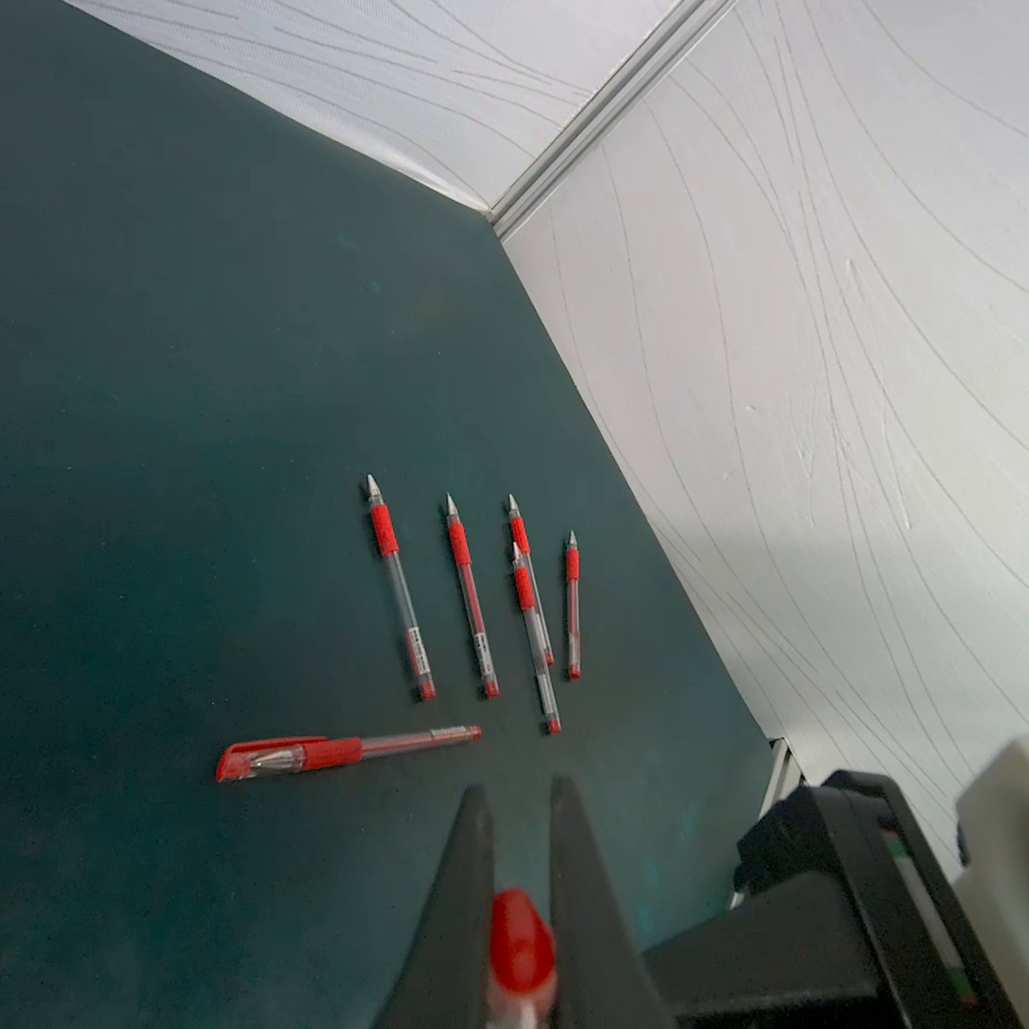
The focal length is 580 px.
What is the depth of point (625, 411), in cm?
74.9
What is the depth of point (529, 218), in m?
0.80
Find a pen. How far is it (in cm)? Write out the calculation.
Position in the image: (376, 498)
Opposite edges: (369, 474), (430, 698)
Size in the image = sqrt((430 - 369)^2 + (698 - 474)^2) = 232 px
True size: about 13.4 cm
Depth = focal length * true size / size in the image = 580 * 13.4 / 232 = 33.5 cm
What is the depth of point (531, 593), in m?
0.43
